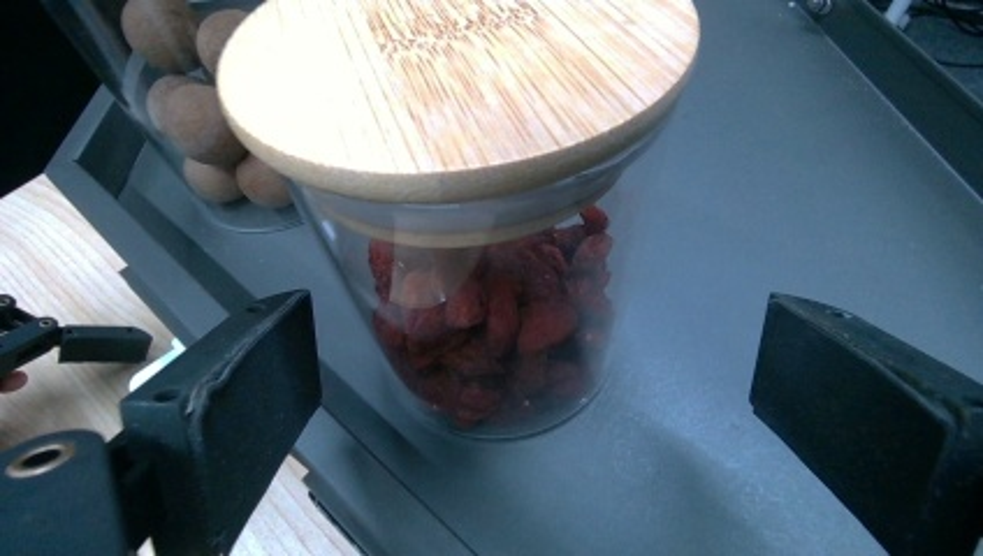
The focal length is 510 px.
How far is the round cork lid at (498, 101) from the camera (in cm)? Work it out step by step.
Real span ≈ 5.5 cm
Endpoints: (223, 101), (671, 101)
Apparent span = 671 − 223 = 448 px
Distance from the camera = focal length × real span ÷ apparent span = 510 × 5.5 ÷ 448 = 6.3 cm
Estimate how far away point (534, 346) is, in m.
0.09
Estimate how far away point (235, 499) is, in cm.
6.7
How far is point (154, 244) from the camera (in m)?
0.14
